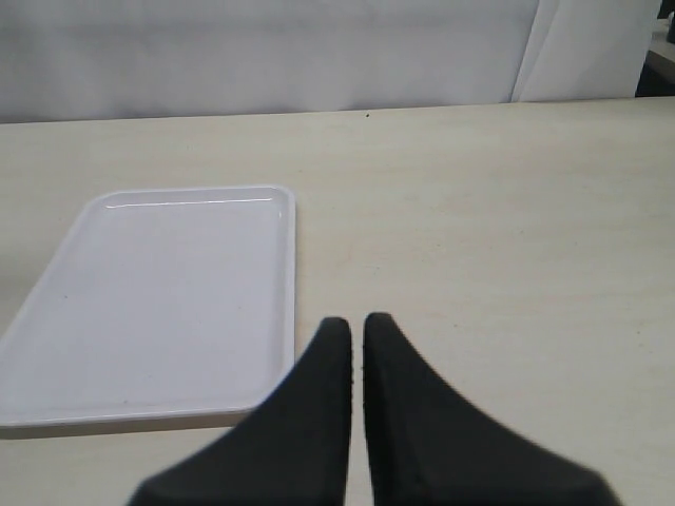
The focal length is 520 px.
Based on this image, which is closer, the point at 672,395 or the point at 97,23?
the point at 672,395

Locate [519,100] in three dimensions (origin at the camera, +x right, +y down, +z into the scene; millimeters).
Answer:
(241, -172, 687)

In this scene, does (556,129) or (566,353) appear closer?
(566,353)

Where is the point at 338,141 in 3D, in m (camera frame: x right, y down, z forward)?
(0.002, -0.101, 0.586)

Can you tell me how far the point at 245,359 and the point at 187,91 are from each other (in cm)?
44.7

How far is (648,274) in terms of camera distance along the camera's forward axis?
0.394m

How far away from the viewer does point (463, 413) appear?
74 mm

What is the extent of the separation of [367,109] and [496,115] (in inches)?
6.41

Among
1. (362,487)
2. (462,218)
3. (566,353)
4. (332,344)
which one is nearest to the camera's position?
(332,344)

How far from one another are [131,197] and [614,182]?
45.7 centimetres

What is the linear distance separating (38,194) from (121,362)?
254 mm

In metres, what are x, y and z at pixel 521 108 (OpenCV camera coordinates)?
(0.236, -0.157, 0.665)

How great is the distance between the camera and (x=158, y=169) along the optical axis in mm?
533

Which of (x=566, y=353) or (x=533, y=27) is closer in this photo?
(x=566, y=353)

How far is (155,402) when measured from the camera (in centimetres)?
30.2

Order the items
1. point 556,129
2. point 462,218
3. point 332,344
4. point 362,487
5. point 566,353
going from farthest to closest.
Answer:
1. point 556,129
2. point 462,218
3. point 566,353
4. point 362,487
5. point 332,344

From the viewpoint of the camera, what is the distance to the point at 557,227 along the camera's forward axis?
1.461ft

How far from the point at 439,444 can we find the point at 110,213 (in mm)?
456

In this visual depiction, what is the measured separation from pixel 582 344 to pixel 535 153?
0.907 ft

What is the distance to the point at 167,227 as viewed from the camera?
447 mm

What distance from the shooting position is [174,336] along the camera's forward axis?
0.343 metres

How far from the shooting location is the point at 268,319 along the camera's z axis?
354 millimetres

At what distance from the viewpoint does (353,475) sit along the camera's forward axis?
0.267 metres
